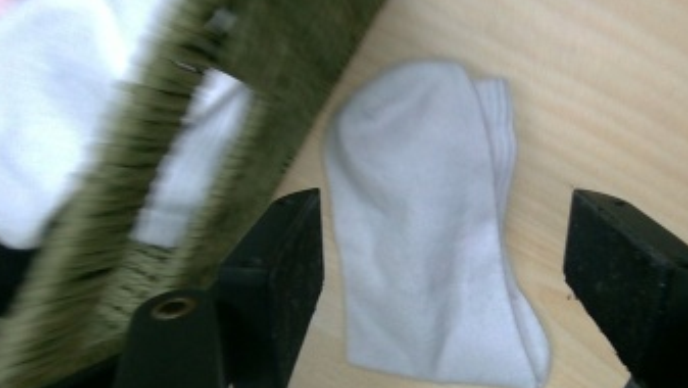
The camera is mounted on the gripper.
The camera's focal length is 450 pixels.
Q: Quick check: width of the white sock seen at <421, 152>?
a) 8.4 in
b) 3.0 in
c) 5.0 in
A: b
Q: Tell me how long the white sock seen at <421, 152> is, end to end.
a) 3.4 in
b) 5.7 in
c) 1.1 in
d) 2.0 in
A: b
